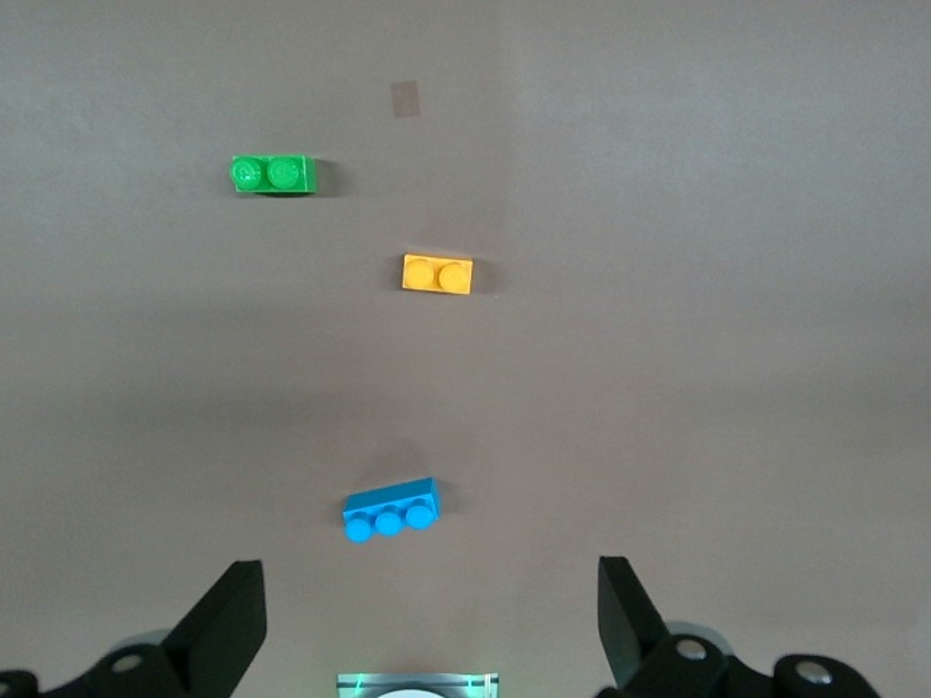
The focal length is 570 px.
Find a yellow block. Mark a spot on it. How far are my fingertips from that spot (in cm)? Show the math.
Where the fingertips would meet: at (434, 568), depth ≈ 16.4 cm
Yellow block: at (437, 275), depth ≈ 51.9 cm
Ahead = object depth − fingertip depth = 51.9 − 16.4 = 35.5 cm
Right of the fingertips ≈ -2.0 cm
Down from the fingertips ≈ -13.6 cm
Distance = √(ahead² + right² + down²) = √(35.5² + (-2.0)² + (-13.6)²) = 38.1 cm
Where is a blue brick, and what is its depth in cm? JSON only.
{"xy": [392, 514], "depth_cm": 56.6}
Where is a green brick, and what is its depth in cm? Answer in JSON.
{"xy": [272, 175], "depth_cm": 48.0}
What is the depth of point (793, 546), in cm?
64.5
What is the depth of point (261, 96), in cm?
50.8
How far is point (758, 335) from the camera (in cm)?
57.9
